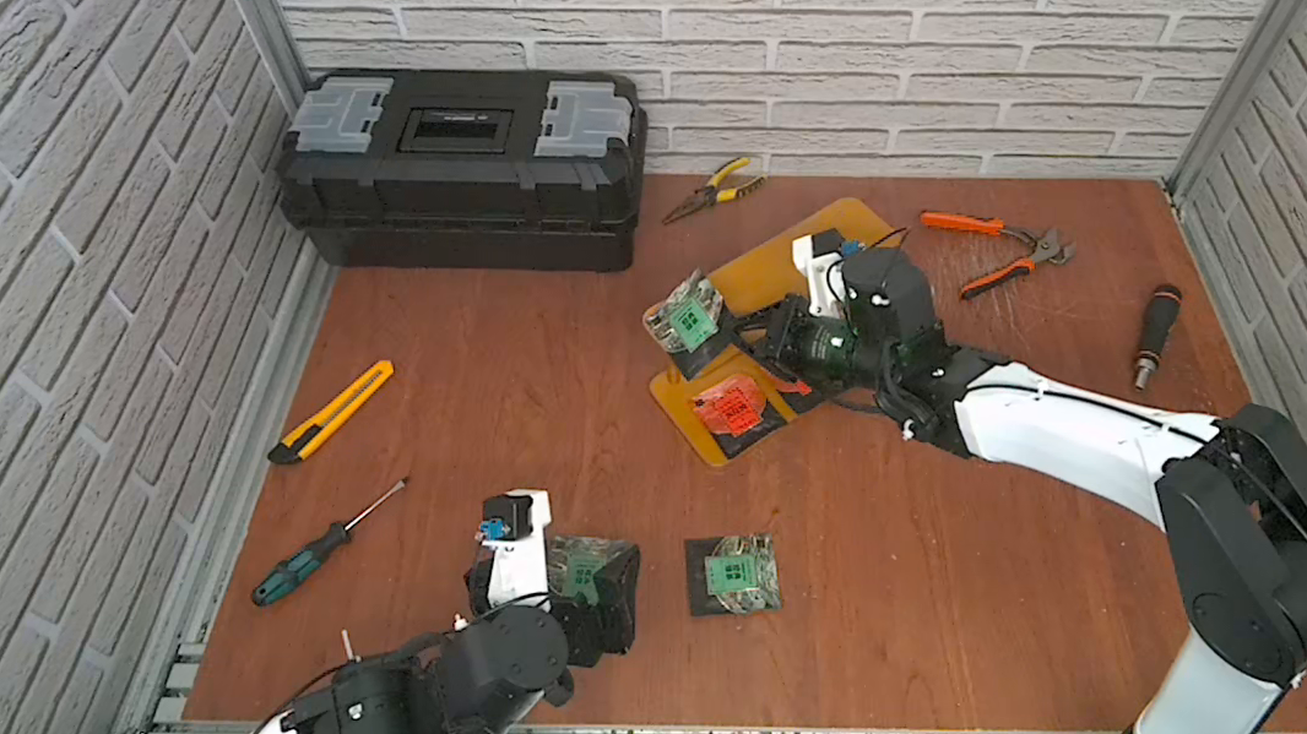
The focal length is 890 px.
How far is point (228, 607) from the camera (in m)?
0.865
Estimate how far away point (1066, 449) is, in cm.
58.0
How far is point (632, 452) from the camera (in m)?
0.974
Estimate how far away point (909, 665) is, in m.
0.836
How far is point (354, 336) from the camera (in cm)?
106.5
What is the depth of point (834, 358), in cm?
77.0
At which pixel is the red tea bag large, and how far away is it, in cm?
(733, 409), 98.8 cm
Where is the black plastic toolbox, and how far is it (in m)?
(427, 174), 0.997 m
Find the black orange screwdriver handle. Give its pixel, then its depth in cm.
(1164, 303), 108.0 cm
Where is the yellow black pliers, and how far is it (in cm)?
(709, 194), 120.3 cm
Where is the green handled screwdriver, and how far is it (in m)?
(291, 570), 0.862 m
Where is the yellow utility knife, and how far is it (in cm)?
(298, 444), 95.7 cm
